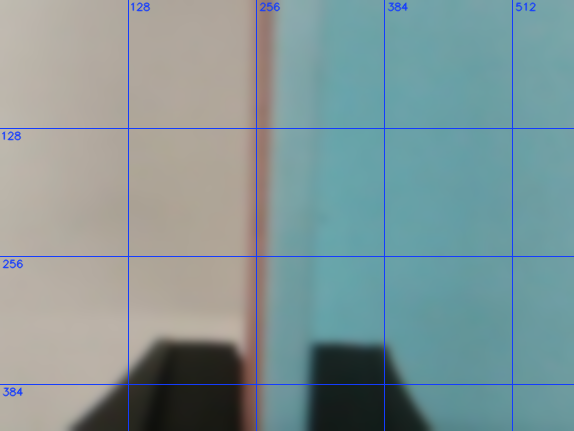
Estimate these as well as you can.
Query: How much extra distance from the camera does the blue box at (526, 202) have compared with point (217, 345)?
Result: 7.8 centimeters
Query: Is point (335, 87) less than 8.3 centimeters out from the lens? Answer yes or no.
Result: no
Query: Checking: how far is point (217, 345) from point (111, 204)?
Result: 14.2 centimeters
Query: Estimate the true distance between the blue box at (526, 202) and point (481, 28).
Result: 4.3 centimeters
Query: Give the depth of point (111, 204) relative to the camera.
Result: 24.4 centimeters
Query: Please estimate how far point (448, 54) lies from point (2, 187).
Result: 14.0 centimeters
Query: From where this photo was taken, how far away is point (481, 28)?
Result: 19.0 centimeters
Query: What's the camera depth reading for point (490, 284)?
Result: 19.1 centimeters
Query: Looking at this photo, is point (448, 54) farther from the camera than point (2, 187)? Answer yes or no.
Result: no
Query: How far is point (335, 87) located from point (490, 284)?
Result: 6.3 centimeters
